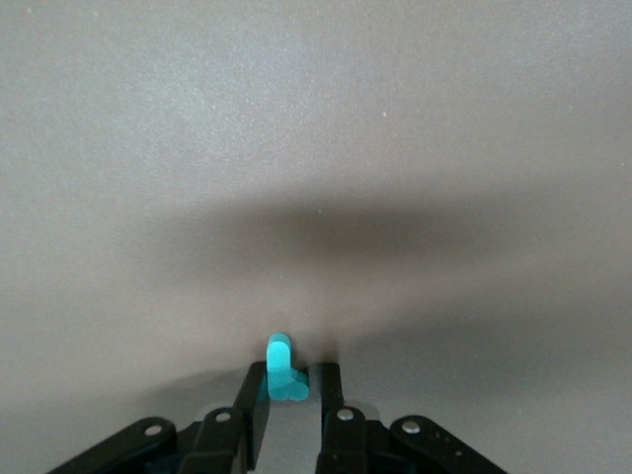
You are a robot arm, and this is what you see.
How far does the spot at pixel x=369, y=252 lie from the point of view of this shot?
Approximately 14.9 cm
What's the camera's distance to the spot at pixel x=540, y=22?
Approximately 13.5 cm
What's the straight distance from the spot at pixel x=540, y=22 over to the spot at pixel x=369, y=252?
Approximately 10.3 cm
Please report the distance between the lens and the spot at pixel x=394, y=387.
Approximately 16.1 cm
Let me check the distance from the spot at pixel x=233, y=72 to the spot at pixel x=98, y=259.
Approximately 8.6 cm
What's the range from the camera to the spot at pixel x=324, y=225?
Approximately 14.6 cm
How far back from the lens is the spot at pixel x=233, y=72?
Approximately 13.4 cm
